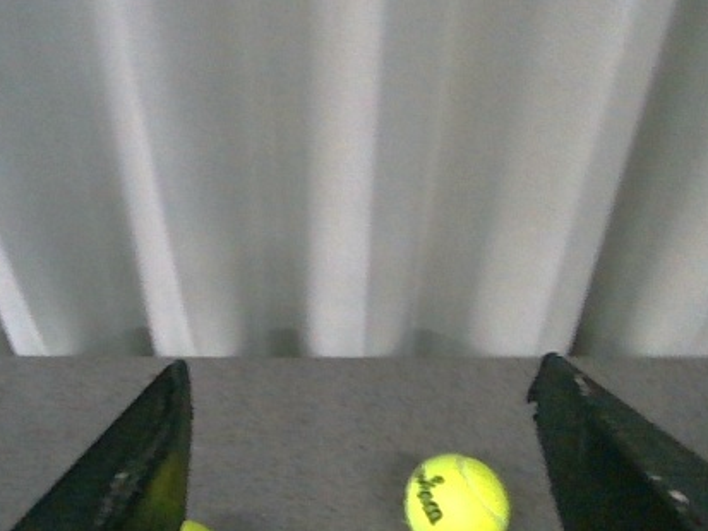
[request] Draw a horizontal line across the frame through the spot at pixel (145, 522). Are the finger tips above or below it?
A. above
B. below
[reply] A.
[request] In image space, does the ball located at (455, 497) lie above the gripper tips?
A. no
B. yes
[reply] A.
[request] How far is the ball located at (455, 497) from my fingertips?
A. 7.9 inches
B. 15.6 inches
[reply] B.
